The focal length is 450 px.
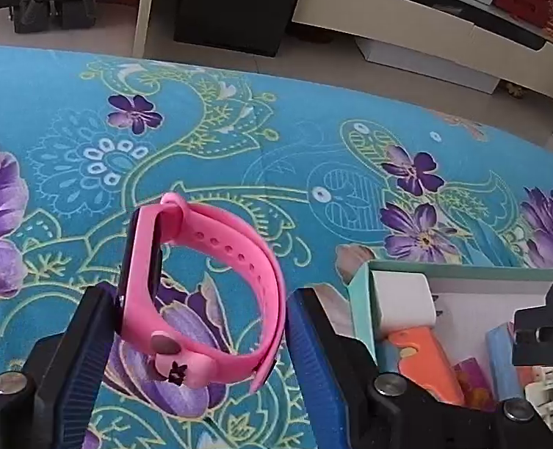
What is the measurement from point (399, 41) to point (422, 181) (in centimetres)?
115.9

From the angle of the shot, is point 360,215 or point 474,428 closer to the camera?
point 474,428

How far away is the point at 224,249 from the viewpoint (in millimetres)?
144

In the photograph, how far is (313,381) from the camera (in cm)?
9.4

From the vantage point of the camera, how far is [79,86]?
1.081ft

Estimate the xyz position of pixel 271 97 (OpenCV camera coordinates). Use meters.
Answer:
(-0.003, -0.113, 0.394)

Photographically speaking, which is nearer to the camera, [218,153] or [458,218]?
[218,153]

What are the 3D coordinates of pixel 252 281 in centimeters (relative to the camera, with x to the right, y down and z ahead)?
(-0.7, 1.8, 14.2)

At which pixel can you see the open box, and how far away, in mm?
(362, 278), 274 mm

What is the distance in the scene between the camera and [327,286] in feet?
0.965

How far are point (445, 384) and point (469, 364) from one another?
0.070 meters

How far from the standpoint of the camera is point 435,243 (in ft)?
1.149

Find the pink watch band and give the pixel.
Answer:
[205, 307]

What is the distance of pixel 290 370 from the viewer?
9.84 inches

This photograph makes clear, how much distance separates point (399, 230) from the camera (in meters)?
0.346

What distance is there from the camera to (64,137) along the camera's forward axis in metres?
0.294

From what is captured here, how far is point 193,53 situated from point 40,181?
1.042 meters

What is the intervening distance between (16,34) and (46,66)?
92.7 cm

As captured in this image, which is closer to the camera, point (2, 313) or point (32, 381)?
point (32, 381)
